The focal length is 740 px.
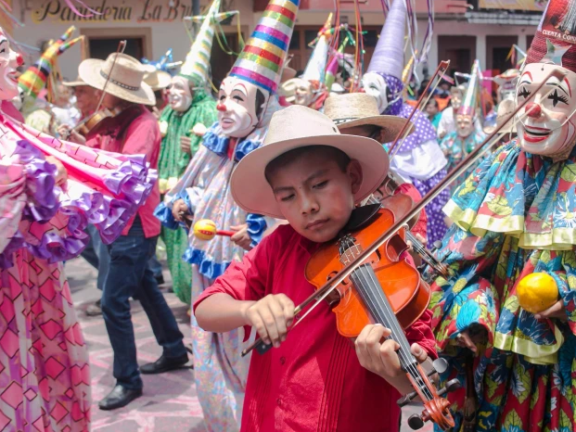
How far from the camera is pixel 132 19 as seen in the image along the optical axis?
1381 cm

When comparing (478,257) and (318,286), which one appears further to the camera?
(478,257)

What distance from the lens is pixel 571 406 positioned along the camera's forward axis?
2522 millimetres

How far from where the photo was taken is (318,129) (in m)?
1.97

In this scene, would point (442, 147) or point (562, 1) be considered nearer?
point (562, 1)

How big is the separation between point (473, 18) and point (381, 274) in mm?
21104

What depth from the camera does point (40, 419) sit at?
2.87 m

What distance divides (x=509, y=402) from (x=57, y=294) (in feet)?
6.09

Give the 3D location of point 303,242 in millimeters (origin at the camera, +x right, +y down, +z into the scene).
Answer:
(45, 76, 2107)

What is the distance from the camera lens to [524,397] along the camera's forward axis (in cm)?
266

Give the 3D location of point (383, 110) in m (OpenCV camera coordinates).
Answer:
(0.69, -0.75, 5.27)

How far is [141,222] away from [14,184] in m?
2.09

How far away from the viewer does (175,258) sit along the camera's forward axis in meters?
6.41

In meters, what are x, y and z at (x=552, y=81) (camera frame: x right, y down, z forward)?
(0.91, -0.47, 2.52)

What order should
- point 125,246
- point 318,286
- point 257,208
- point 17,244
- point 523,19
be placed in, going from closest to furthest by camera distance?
1. point 318,286
2. point 257,208
3. point 17,244
4. point 125,246
5. point 523,19

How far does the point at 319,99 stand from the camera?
7.37 meters

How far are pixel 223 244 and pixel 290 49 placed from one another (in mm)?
14288

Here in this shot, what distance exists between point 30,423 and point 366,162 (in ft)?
5.61

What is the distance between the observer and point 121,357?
4.75 meters

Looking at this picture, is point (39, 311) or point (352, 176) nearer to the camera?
point (352, 176)

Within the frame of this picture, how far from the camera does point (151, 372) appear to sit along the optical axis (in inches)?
210

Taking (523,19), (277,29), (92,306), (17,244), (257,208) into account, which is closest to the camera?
(257,208)

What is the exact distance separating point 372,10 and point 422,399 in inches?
712
